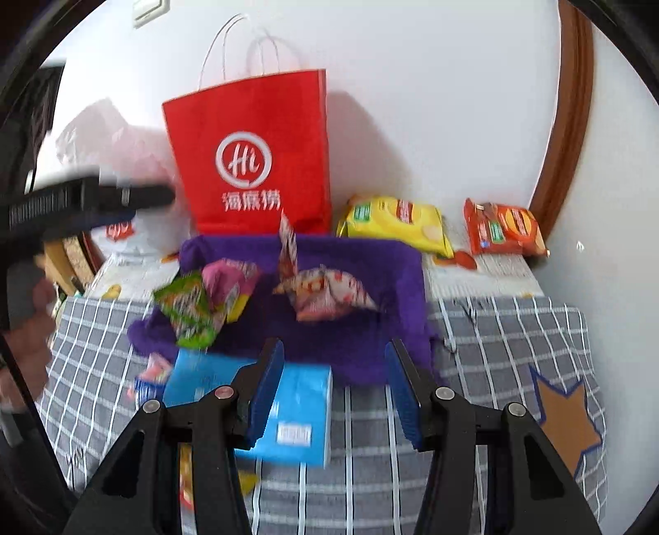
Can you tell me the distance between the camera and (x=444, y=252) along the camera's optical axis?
377mm

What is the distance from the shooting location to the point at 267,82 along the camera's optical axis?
224 millimetres

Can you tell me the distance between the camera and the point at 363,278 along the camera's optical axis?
0.348 meters

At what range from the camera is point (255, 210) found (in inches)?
14.27

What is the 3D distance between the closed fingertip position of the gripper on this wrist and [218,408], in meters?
0.075

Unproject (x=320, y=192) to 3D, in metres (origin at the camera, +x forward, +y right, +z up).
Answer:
(0.336, -0.019, 0.120)

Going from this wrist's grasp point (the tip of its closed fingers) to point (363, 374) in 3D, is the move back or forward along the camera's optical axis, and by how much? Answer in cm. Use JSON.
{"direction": "forward", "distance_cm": 9.5}

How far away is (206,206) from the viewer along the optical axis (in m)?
0.360

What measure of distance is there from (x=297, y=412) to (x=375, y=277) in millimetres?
218

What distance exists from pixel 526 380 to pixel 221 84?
1.721 feet

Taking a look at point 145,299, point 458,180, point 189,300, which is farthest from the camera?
point 458,180

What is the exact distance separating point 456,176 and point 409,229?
16.8 cm

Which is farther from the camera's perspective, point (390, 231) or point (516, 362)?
point (390, 231)

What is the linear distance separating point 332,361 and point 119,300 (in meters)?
0.362

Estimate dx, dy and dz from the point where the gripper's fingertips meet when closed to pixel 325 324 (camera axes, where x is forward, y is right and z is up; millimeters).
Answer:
(165, -12, -15)

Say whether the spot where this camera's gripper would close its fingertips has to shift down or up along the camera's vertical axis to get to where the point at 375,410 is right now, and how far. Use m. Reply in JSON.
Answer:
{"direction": "down", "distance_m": 0.094}

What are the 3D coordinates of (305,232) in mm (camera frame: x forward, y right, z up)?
(383, -44, 73)

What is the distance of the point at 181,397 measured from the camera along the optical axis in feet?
0.581

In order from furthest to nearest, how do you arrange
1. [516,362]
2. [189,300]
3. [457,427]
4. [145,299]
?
[145,299]
[516,362]
[189,300]
[457,427]

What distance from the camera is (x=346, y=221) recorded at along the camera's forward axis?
38.8cm

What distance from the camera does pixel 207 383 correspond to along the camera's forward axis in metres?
0.188

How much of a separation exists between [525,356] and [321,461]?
0.914 feet

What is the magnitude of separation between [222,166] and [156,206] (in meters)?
0.236

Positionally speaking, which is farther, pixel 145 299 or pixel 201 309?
pixel 145 299

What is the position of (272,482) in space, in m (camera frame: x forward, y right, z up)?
(0.174, -0.058, -0.188)

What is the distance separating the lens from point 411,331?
25.7cm

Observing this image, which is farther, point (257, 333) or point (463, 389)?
point (257, 333)
